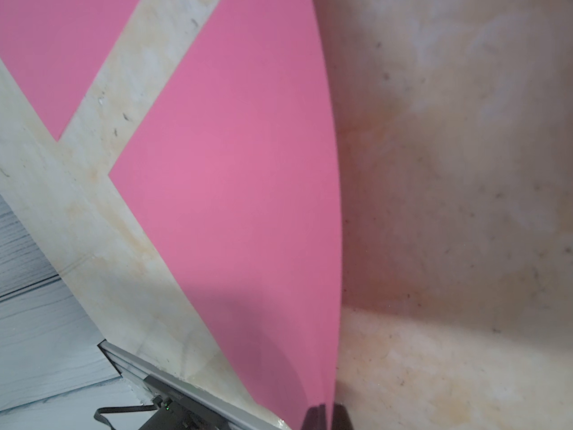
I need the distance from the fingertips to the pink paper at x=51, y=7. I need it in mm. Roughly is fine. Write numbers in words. One hundred ninety-six millimetres
